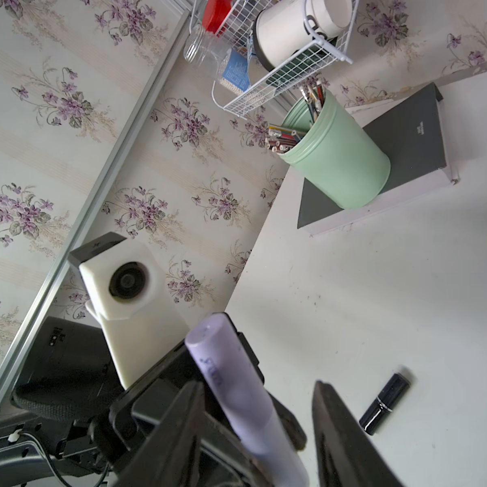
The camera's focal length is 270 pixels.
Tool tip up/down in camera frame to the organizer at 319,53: Up.
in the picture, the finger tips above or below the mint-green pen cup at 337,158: Below.
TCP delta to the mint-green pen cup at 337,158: Right by 11.7 centimetres, up by 1.4 centimetres, forward by 33.2 centimetres.
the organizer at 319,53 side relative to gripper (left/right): Right.
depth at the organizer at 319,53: 36.1 centimetres.
